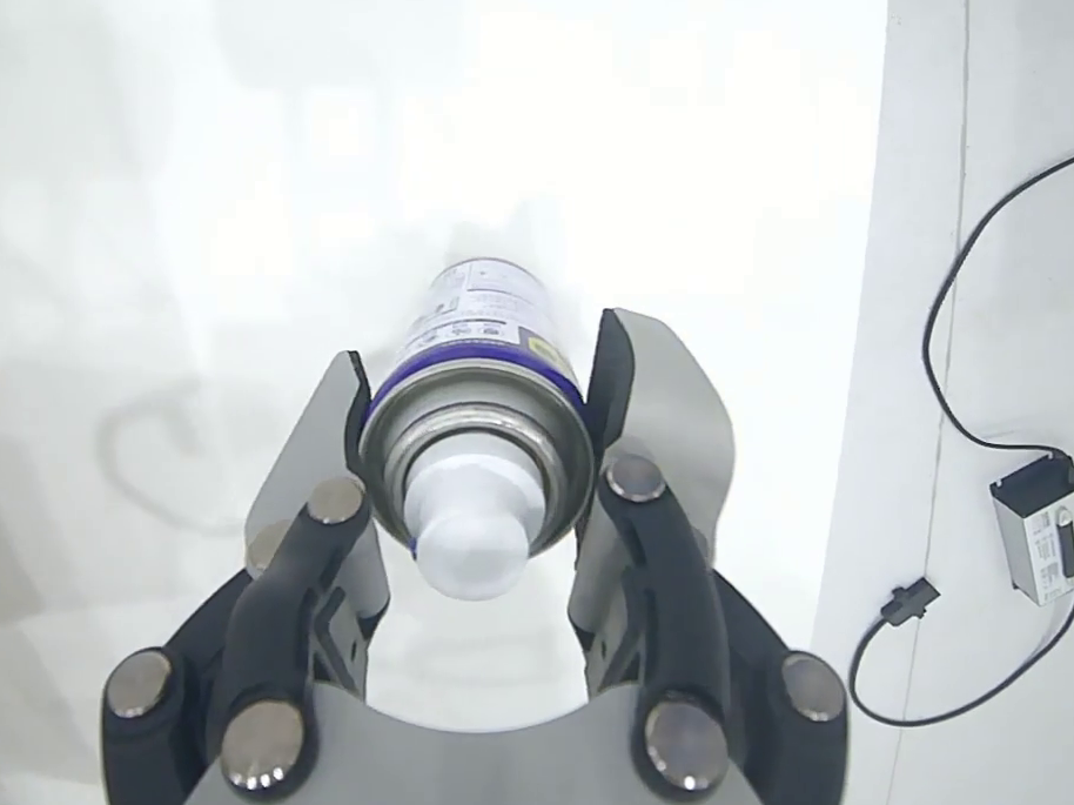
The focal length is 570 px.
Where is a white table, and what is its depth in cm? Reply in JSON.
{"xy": [354, 5], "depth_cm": 15.7}
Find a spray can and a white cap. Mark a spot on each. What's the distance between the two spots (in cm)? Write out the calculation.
Spray can: at (484, 323), depth ≈ 10.8 cm
White cap: at (468, 521), depth ≈ 7.7 cm
Gap in the image plane ≈ 2.7 cm
Depth gap = 10.8 - 7.7 = 3.1 cm
Distance = sqrt(gap in the image plane^2 + depth gap^2) = sqrt(2.7^2 + 3.1^2) = 4.1 cm
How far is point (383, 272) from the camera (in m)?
0.18
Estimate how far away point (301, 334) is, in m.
0.19
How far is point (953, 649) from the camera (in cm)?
101.5
